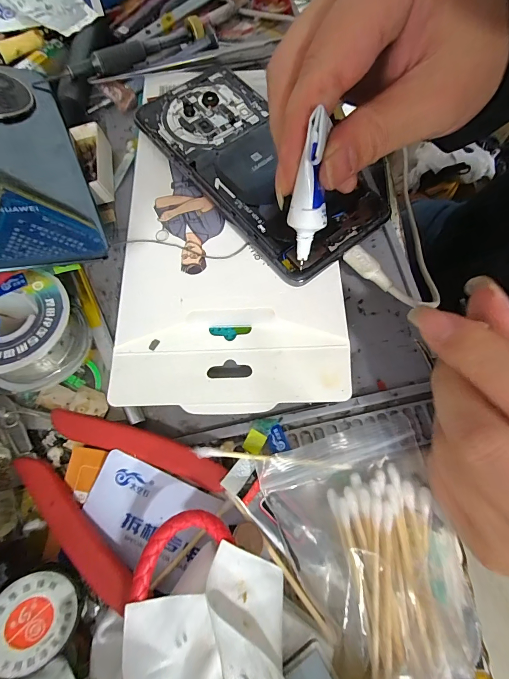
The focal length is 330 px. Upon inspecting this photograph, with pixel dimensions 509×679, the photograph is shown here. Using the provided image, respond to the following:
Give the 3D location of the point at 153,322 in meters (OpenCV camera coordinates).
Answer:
(-0.053, -0.009, 0.174)

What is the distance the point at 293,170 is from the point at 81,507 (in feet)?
0.574

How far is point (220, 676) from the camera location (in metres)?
0.107

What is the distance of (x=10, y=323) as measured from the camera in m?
0.160

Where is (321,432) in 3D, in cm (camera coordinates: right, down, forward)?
(3.2, 4.5, 15.9)

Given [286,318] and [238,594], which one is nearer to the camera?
[238,594]

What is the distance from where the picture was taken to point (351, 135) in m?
0.133

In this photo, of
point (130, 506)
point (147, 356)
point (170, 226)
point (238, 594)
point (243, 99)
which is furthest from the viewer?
point (243, 99)

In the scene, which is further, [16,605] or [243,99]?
[243,99]

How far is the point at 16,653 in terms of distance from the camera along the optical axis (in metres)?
0.117

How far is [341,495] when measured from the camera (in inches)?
5.78

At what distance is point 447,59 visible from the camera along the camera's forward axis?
12.8cm

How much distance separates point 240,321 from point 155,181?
109mm

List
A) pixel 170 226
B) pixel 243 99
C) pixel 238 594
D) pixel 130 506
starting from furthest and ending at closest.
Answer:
pixel 243 99 → pixel 170 226 → pixel 130 506 → pixel 238 594

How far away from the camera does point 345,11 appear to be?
4.63 inches

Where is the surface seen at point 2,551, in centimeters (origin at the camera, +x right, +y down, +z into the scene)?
(-10.7, 9.0, 14.0)

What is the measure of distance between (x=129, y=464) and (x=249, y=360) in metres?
0.073

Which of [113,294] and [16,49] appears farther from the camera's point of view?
[16,49]

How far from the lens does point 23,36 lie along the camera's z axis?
230mm

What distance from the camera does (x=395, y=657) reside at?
12.1cm

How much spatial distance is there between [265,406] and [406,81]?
14.9 centimetres

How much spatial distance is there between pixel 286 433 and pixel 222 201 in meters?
0.131

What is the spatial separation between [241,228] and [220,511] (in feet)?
0.468
